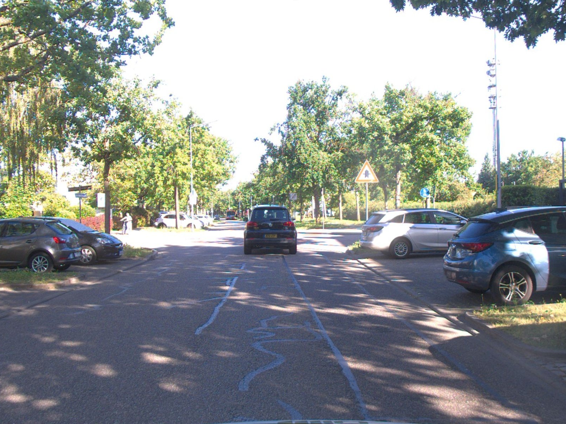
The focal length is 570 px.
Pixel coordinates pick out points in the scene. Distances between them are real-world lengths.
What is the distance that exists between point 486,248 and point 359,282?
12.4ft

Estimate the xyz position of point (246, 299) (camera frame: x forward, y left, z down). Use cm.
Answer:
(984, 63, 144)

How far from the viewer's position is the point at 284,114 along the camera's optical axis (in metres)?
47.5

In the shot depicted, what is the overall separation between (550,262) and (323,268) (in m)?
6.99

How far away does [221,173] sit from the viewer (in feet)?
199

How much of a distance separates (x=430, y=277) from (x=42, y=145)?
1860 centimetres

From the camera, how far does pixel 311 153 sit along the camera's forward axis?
4740 centimetres

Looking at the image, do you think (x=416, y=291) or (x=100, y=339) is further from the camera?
(x=416, y=291)

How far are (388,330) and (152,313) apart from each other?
375cm

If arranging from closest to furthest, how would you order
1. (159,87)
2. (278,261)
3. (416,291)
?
(416,291)
(278,261)
(159,87)

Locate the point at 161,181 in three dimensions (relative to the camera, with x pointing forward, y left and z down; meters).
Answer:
(45.43, 9.63, -2.34)

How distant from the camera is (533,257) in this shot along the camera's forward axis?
879 cm

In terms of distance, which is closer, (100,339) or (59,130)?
(100,339)

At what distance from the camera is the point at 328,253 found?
19796 mm

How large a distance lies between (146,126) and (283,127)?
27.2 m

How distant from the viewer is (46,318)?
9.11 m

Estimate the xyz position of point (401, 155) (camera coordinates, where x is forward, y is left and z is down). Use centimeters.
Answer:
(2109, -438, -198)

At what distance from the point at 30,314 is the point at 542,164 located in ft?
116

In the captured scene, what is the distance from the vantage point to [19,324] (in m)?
8.58

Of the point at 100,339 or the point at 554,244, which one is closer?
the point at 100,339

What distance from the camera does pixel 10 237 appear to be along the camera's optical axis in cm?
1517

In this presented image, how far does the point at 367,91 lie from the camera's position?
22597mm

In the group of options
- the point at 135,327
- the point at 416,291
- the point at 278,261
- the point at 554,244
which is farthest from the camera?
the point at 278,261
